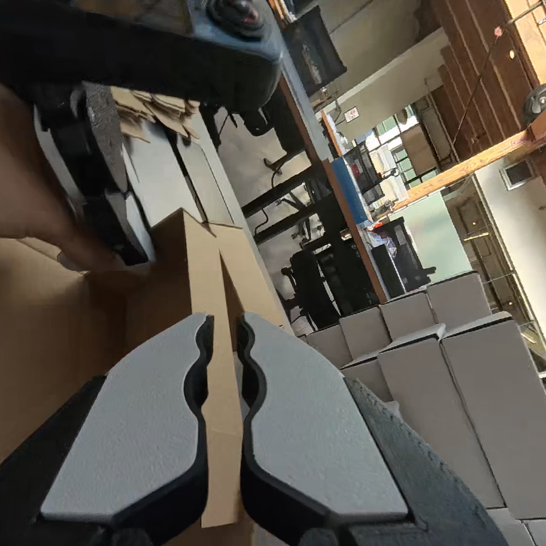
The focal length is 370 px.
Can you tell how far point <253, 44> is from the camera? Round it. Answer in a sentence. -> From where the picture was taken, point <253, 44> is about 16 cm away.
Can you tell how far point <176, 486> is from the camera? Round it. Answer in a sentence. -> From where the picture was taken, point <176, 486> is about 6 cm away.
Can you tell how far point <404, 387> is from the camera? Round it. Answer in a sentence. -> From where the picture was taken, point <404, 387> is about 34 cm away.
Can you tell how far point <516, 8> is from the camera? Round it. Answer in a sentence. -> From where the picture was taken, point <516, 8> is about 601 cm away.
